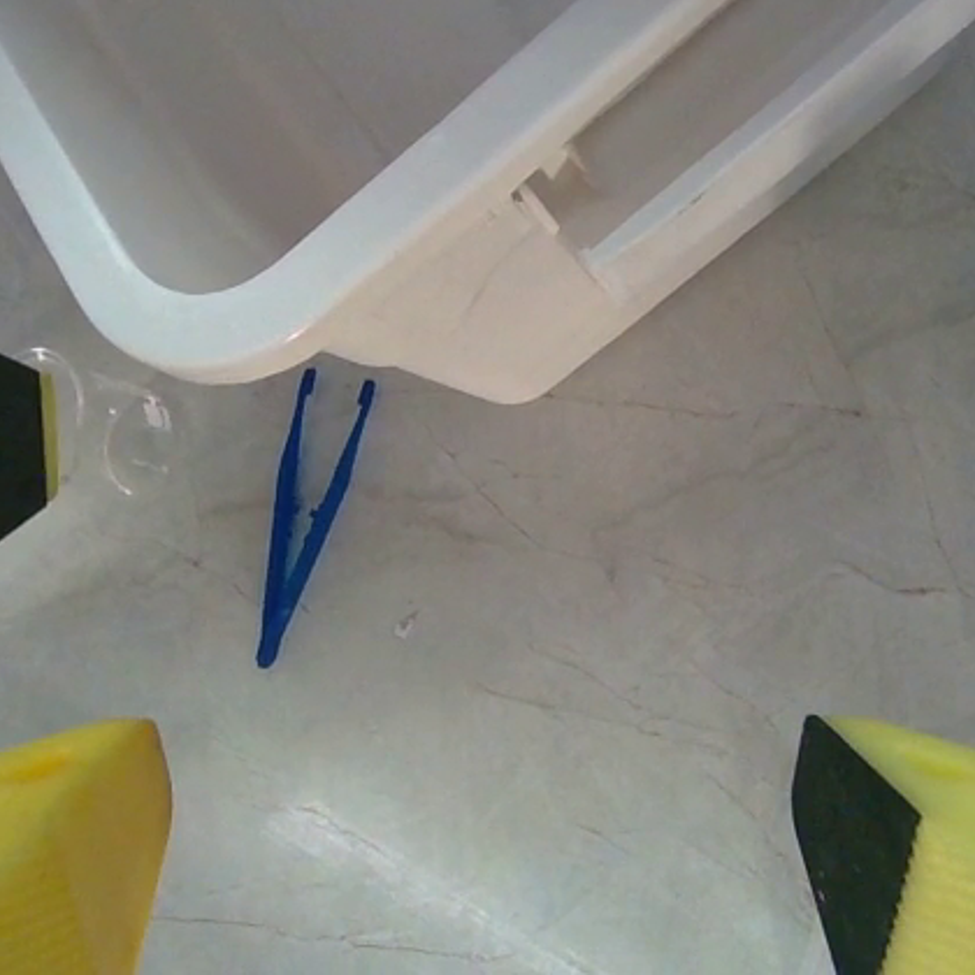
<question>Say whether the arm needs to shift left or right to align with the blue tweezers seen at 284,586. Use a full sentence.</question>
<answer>To line up with the blue tweezers seen at 284,586, the gripper must shift left.</answer>
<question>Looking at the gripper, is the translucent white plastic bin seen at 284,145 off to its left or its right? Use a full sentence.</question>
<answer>To grasp the translucent white plastic bin seen at 284,145, the jaws have to slide left.</answer>
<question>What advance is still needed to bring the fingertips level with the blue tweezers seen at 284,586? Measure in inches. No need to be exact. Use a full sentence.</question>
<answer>Counting only the direction the gripper points, the blue tweezers seen at 284,586 is ahead of the jaw tips by 8 inches.</answer>
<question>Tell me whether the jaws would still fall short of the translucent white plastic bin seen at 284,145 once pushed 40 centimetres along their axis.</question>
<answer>no</answer>
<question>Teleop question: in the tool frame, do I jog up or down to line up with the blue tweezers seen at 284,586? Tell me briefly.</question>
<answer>Go down.</answer>
